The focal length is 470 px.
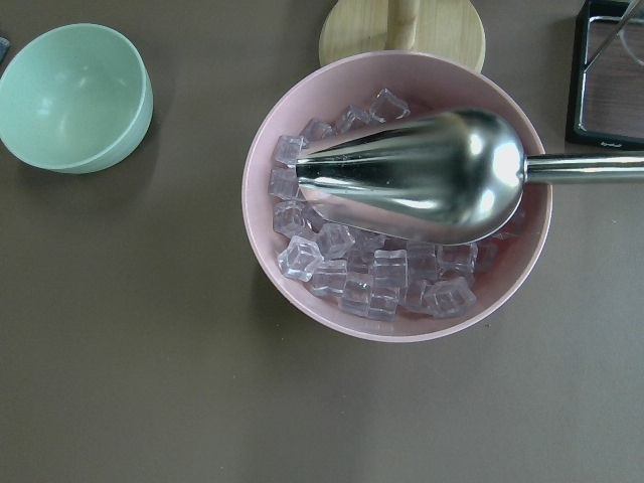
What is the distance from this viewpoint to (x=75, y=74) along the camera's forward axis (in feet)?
1.424

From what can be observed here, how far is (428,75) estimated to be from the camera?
1.096 ft

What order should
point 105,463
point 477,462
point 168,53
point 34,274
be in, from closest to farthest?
point 477,462 → point 105,463 → point 34,274 → point 168,53

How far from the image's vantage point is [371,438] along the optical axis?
1.179 feet

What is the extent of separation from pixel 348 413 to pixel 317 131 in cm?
22.0

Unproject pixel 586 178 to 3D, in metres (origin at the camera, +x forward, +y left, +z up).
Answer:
(0.282, -0.159, 0.037)

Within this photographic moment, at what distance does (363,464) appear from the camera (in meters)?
0.356

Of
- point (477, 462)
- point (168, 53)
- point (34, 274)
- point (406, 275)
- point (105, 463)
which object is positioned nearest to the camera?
point (406, 275)

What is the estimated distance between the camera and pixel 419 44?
0.417 metres

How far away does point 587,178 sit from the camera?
0.924 ft

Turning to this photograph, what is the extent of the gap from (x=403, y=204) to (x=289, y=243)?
88mm

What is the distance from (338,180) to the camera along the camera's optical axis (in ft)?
1.023

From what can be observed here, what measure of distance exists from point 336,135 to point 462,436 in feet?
0.807

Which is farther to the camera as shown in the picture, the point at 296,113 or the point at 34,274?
the point at 34,274

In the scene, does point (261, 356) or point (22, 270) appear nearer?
point (261, 356)

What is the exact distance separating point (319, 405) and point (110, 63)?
1.162 ft

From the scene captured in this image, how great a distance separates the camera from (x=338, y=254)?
0.332 metres

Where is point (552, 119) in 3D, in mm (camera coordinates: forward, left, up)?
(403, -199, 105)

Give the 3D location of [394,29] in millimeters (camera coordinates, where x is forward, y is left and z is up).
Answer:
(394, -61, 178)

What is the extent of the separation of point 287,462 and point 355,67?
11.88 inches

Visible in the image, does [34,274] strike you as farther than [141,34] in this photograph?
No

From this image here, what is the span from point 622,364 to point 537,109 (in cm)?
22.0

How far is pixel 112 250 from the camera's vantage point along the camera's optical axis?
1.358 feet
